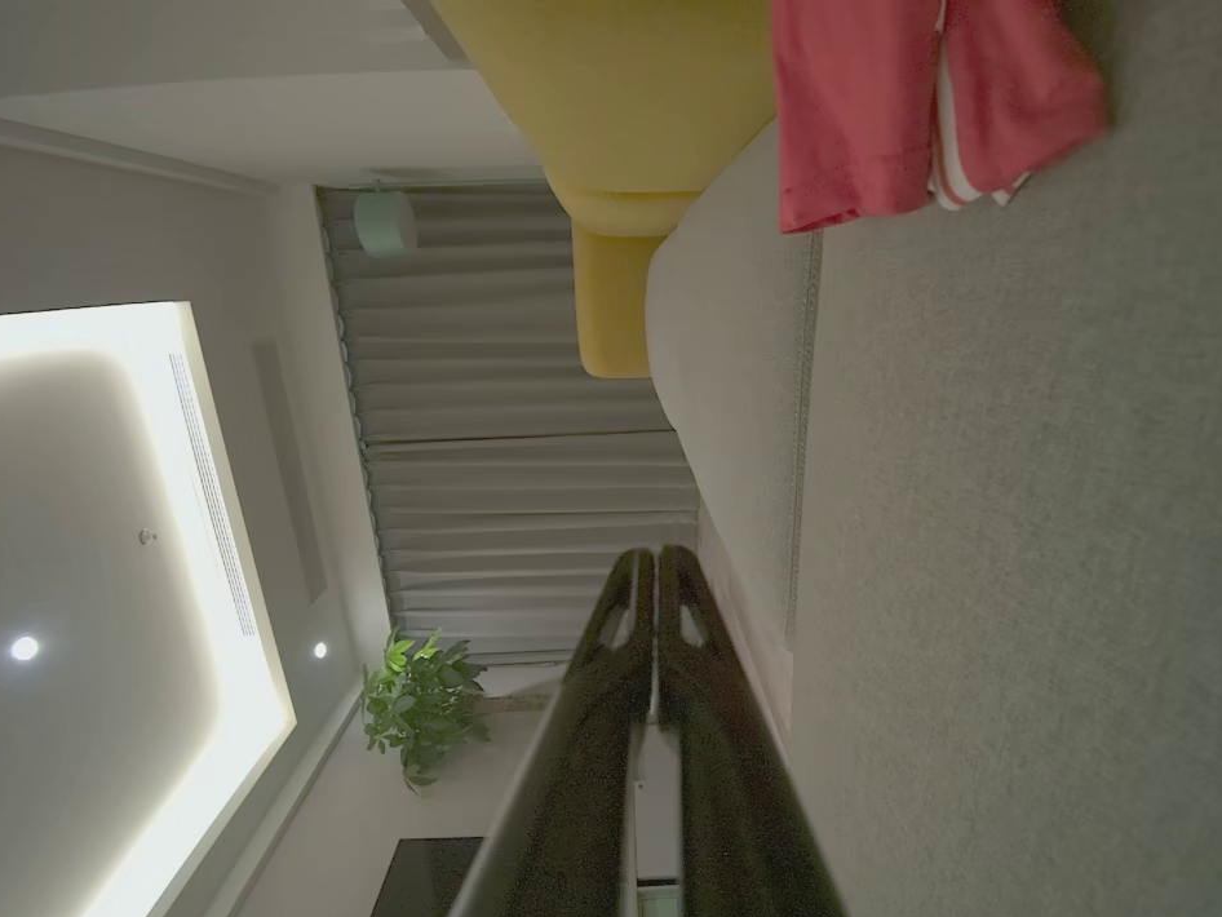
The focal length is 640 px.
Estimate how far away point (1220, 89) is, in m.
0.118
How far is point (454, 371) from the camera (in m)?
3.522
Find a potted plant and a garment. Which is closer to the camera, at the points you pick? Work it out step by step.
Potted plant: at (421, 692), depth ≈ 320.1 cm
Garment: at (938, 94), depth ≈ 17.6 cm
Compare the depths: 17.6 < 320.1
Answer: garment
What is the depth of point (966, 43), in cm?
16.2
